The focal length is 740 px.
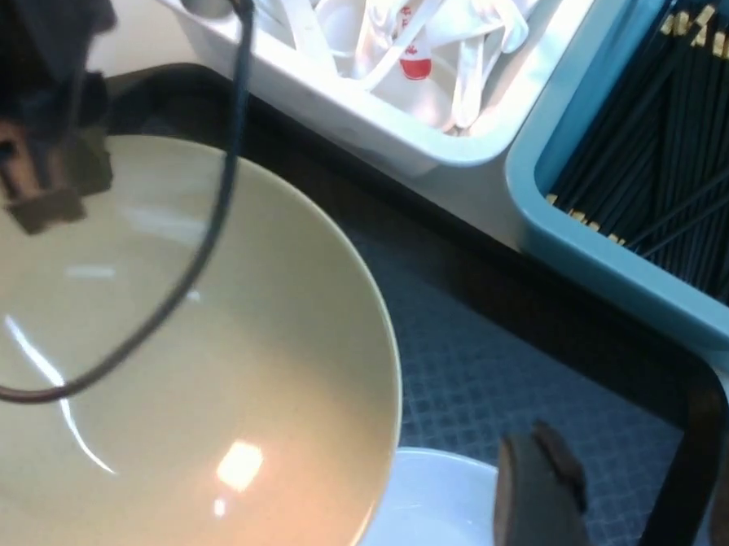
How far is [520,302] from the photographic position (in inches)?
17.15

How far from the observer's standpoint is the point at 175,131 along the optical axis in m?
0.444

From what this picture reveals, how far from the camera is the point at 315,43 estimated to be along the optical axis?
0.414m

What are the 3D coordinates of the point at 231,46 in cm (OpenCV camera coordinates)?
(-6.8, -11.6, 38.3)

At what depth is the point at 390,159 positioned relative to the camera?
42.3 centimetres

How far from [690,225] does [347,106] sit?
0.235 m

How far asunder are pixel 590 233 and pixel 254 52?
0.617 feet

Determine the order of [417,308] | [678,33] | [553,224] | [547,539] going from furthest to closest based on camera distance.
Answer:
[678,33], [417,308], [553,224], [547,539]

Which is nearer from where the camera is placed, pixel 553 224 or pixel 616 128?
pixel 553 224

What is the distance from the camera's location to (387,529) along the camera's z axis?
37.5 cm

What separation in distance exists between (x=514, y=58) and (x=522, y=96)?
56mm

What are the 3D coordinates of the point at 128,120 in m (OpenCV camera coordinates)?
(-0.137, -0.089, 0.433)

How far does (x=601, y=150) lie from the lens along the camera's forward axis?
474mm

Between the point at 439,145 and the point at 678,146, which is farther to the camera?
the point at 678,146

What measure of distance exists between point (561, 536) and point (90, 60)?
1.465ft

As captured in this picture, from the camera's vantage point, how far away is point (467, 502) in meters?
0.381

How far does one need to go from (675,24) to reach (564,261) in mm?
227

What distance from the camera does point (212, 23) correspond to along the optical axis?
37.0 cm

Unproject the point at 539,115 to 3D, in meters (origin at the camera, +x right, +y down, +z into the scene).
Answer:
(0.090, -0.081, 0.384)

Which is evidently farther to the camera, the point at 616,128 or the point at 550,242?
the point at 616,128

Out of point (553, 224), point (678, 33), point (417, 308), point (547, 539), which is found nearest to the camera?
point (547, 539)

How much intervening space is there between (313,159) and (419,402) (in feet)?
0.524

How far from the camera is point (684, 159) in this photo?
18.91 inches
